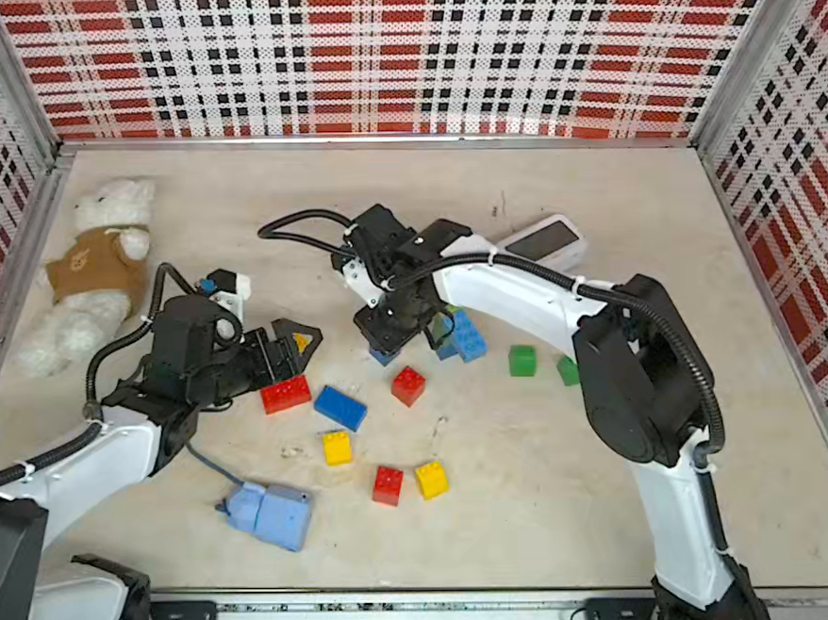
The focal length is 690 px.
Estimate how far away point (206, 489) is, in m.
0.845
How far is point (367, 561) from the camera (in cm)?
80.1
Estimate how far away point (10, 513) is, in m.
0.443
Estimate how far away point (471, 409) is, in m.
0.926
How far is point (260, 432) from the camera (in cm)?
90.4
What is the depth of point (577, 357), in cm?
55.0
